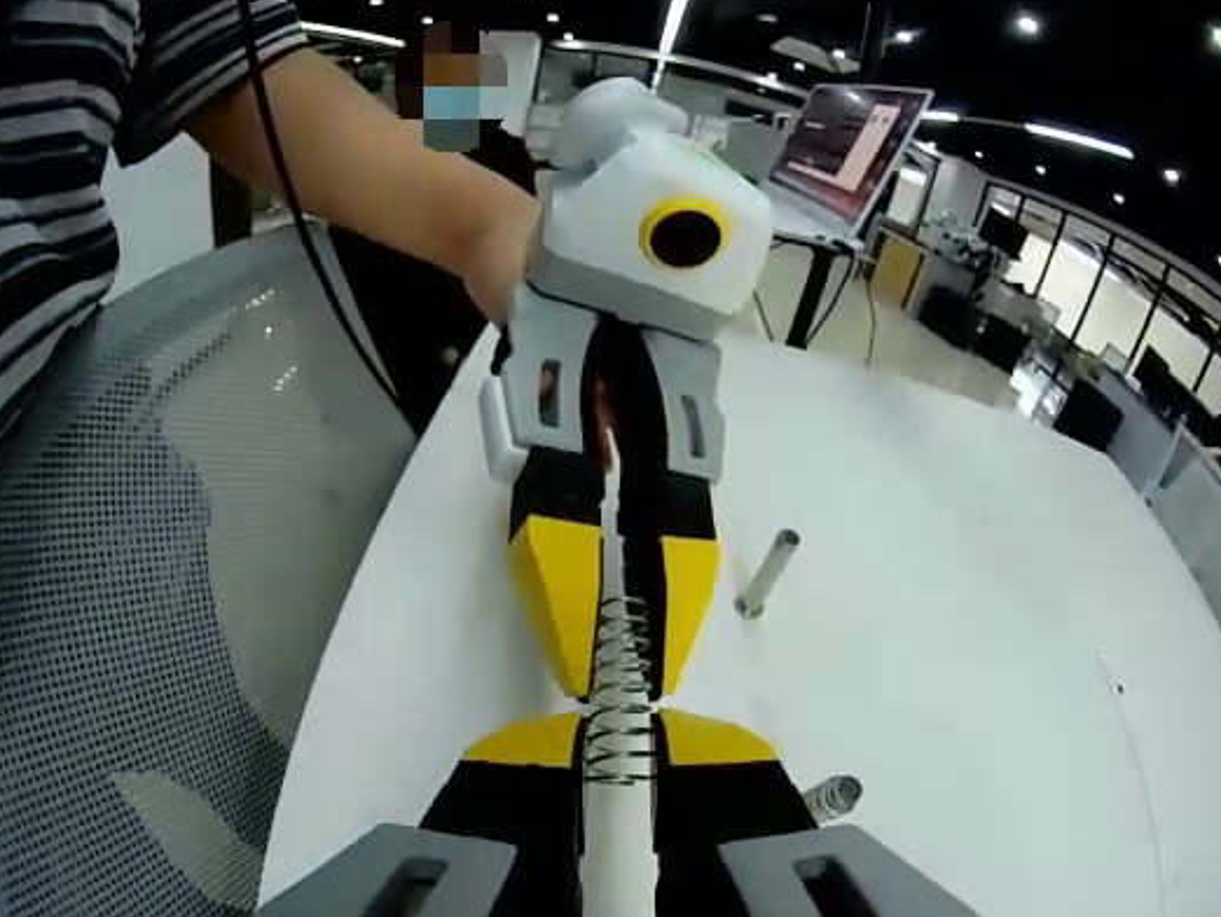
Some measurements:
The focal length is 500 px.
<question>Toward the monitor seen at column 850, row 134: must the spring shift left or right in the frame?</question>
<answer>right</answer>
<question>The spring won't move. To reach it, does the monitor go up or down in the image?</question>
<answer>down</answer>
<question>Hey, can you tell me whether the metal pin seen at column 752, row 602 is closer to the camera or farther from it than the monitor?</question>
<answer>closer</answer>
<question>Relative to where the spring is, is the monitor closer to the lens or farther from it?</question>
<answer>farther</answer>
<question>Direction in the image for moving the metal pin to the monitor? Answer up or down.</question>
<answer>up</answer>
